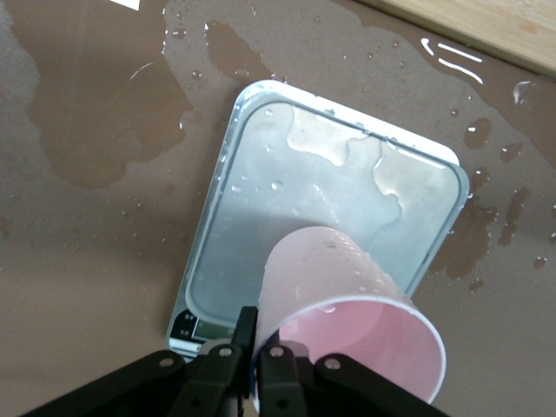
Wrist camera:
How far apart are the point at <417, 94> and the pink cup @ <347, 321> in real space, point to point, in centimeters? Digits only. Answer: 14.7
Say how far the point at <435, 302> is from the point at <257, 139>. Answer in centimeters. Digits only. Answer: 20.4
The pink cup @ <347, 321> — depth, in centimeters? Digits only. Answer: 18.7
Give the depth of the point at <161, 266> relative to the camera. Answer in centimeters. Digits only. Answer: 24.0
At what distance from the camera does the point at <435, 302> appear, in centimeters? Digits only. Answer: 27.4
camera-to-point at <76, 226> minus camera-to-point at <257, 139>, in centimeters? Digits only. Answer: 4.8
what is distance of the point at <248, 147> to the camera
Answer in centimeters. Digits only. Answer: 17.8
